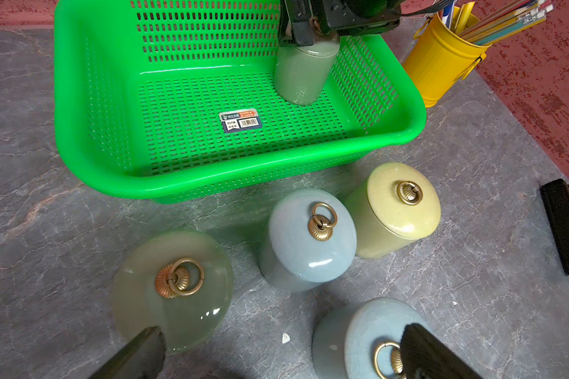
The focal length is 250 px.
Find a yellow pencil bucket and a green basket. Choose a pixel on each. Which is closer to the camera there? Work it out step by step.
Yellow pencil bucket: pixel (437, 57), depth ≈ 39.2 cm
Green basket: pixel (199, 184), depth ≈ 19.9 cm
Depths: 19.9 < 39.2
Answer: green basket
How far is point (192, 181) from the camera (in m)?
0.196
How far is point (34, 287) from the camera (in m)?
0.226
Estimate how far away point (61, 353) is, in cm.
21.1
